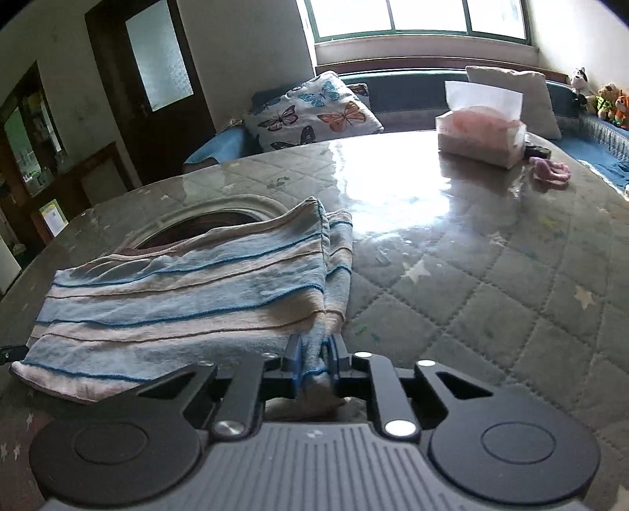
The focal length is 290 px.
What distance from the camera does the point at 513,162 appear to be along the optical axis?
0.314 m

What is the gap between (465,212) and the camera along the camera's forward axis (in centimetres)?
26.1

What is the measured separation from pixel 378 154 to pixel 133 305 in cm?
38.5

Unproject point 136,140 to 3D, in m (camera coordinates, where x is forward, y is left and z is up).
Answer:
(2.017, 1.555, 1.150)

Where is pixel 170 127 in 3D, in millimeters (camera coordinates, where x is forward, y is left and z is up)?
(2012, 1207, 1217)

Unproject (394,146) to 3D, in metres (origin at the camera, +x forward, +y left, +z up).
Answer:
(0.433, -0.131, 0.206)

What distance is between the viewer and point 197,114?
6.283 ft

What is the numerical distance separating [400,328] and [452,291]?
1.98 inches

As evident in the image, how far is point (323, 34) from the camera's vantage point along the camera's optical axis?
74.46 inches

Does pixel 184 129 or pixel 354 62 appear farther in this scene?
pixel 184 129

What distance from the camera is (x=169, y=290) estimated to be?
223 mm

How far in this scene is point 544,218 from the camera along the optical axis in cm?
23.0

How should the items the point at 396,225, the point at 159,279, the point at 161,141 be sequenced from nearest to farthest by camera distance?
the point at 159,279 → the point at 396,225 → the point at 161,141

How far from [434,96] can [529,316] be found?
70.43 inches

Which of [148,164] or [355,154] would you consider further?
[148,164]

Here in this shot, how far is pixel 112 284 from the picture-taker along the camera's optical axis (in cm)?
24.7

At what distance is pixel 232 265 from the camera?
0.232 meters

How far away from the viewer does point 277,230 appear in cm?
25.0

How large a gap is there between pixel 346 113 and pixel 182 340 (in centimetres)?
147.2

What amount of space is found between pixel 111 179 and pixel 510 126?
114.49 inches

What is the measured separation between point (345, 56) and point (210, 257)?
2.421 metres

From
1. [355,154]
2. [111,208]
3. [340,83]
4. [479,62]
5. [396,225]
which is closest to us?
[396,225]
